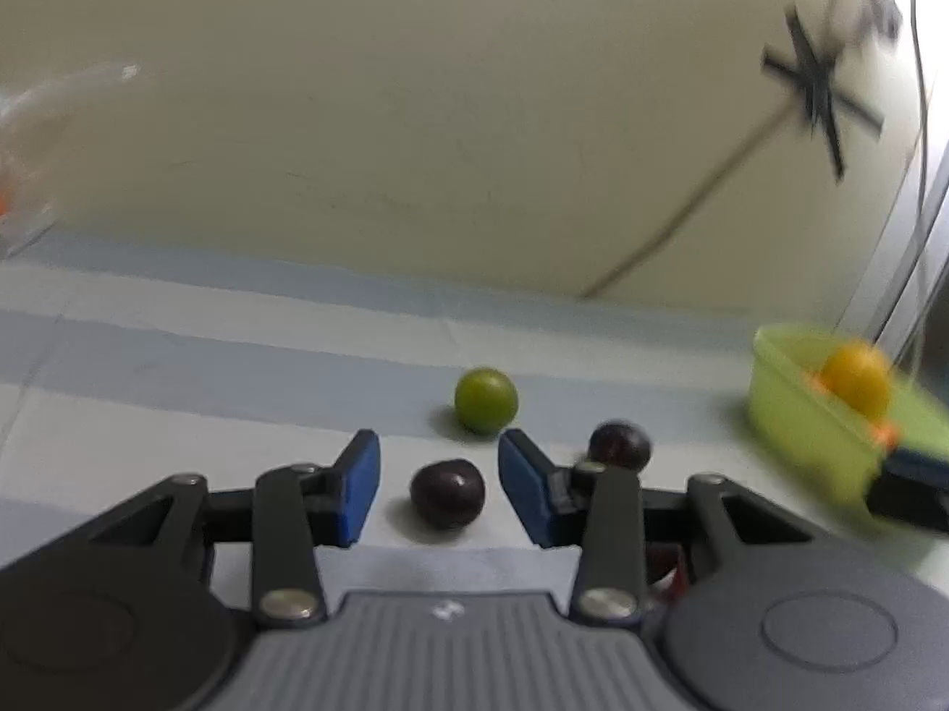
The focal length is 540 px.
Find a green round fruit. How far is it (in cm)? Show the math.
Pixel: (486, 401)
Opposite edges: (481, 437), (490, 368)
Apparent size = sqrt((490 - 481)^2 + (437 - 368)^2) = 70 px
Real size ≈ 3.2 cm
Depth = focal length * real size / apparent size = 540 * 3.2 / 70 = 24.7 cm
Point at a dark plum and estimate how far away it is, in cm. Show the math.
Pixel: (447, 494)
Opposite edges: (410, 503), (485, 490)
Apparent size = sqrt((485 - 410)^2 + (503 - 490)^2) = 76 px
Real size ≈ 2.7 cm
Depth = focal length * real size / apparent size = 540 * 2.7 / 76 = 19.2 cm
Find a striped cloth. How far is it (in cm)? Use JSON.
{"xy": [109, 371], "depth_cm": 20.5}
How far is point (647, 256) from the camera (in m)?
0.44
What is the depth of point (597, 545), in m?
0.07
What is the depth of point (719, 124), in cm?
39.0
